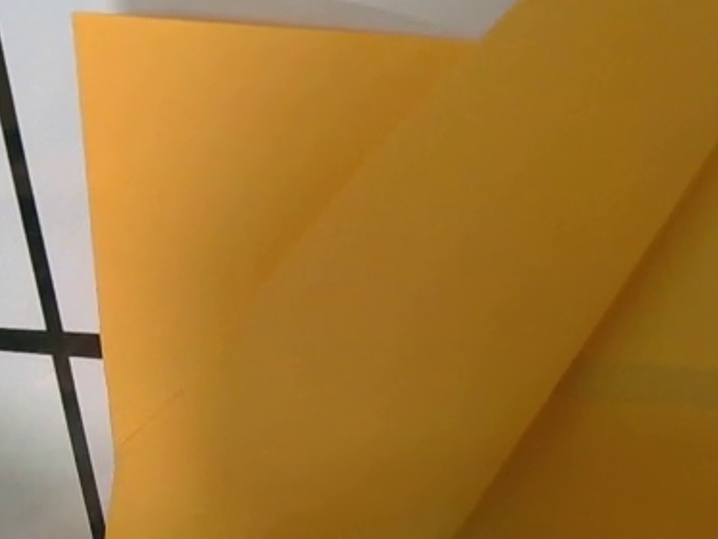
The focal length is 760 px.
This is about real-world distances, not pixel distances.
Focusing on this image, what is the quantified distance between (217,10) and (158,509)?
69 millimetres

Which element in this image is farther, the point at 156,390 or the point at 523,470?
the point at 156,390

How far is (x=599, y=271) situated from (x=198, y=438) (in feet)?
0.192

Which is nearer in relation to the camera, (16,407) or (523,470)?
(523,470)

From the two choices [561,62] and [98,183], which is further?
[98,183]

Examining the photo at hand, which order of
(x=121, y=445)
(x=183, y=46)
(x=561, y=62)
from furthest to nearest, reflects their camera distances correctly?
1. (x=121, y=445)
2. (x=183, y=46)
3. (x=561, y=62)

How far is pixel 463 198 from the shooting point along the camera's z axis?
0.247 ft

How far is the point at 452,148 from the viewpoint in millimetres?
76

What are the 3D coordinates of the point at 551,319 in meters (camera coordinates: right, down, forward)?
(0.019, 0.005, 0.073)

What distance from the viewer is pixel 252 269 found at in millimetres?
92

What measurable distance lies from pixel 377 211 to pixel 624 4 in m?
0.030

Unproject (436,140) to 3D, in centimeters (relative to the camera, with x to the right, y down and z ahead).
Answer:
(0.8, -1.3, 7.6)

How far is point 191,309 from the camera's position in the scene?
0.324 feet

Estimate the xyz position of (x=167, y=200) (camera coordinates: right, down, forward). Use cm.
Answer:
(-2.4, -0.9, 9.7)

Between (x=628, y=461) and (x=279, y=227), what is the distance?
4.6 centimetres

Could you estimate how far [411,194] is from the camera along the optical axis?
7.8cm

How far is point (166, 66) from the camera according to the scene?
3.66 inches

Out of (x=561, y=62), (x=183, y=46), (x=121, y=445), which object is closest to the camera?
(x=561, y=62)

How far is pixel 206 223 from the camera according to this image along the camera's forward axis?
95mm

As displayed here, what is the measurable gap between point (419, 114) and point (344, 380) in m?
0.030

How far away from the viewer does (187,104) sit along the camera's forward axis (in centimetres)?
9.2

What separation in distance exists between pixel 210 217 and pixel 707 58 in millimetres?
57

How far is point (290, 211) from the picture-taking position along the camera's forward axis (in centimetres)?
8.7
